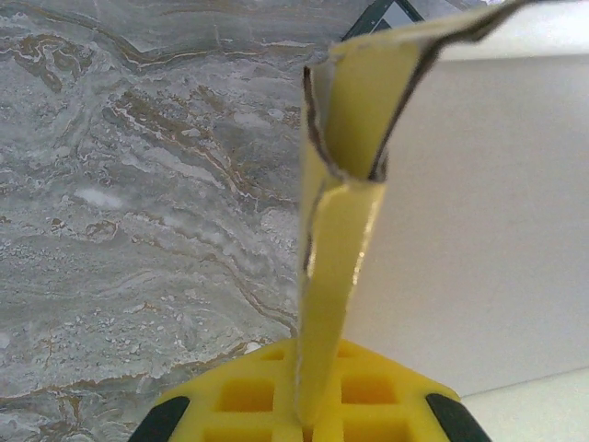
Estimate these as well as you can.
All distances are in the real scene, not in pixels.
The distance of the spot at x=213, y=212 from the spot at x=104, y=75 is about 14.6 centimeters.
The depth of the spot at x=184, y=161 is 31.9 centimeters.
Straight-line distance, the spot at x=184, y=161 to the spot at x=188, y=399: 28.2 centimeters.
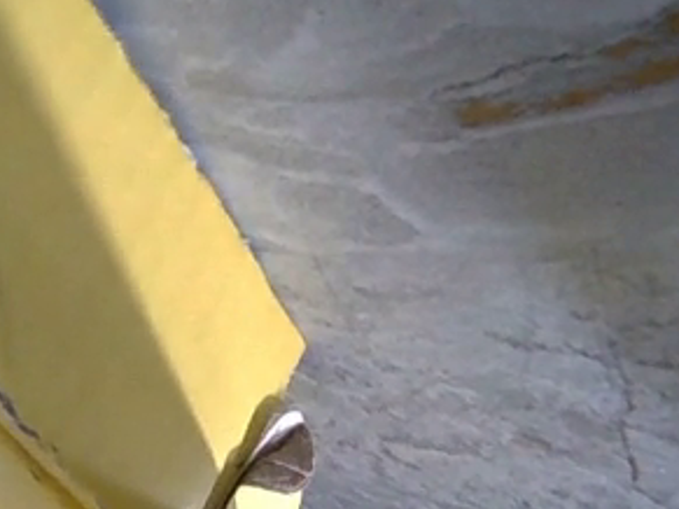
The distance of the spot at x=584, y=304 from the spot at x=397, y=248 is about 1.6 centimeters.
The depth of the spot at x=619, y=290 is 7.9 centimeters.
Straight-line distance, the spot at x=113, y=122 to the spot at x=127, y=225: 0.9 centimeters.
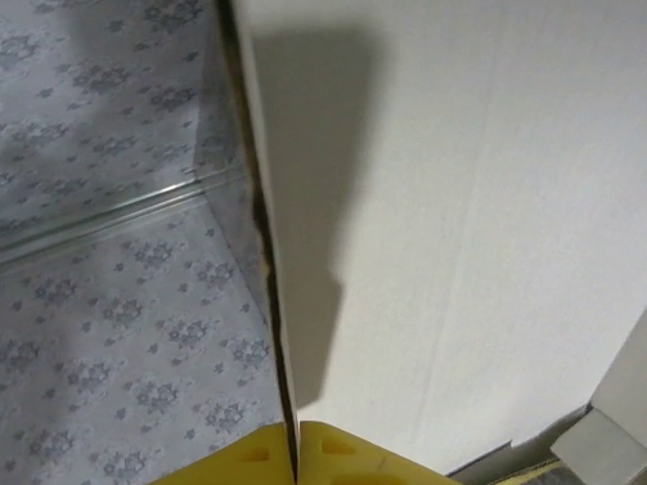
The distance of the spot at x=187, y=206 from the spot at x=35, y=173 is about 22.1 centimeters.
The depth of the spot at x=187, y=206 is 69.7 centimeters.
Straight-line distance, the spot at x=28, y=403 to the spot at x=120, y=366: 11.0 centimeters.
